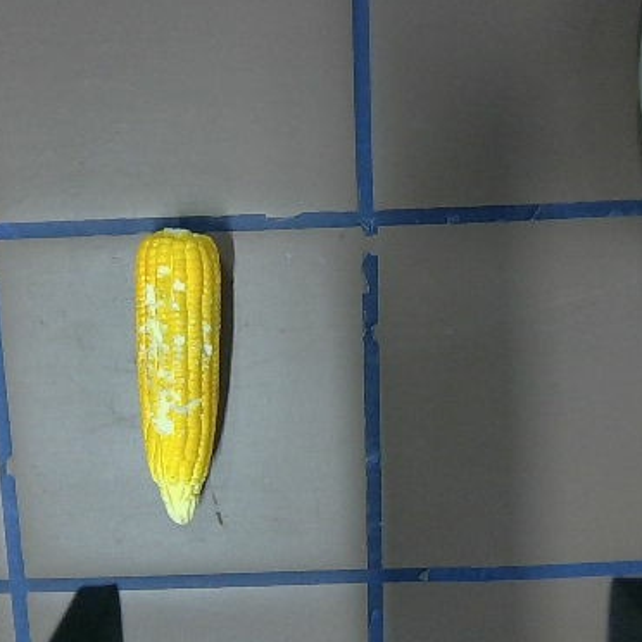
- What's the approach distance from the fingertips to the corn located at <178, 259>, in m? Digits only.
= 0.299
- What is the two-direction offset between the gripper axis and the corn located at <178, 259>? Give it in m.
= 0.081 to the left, 0.055 up
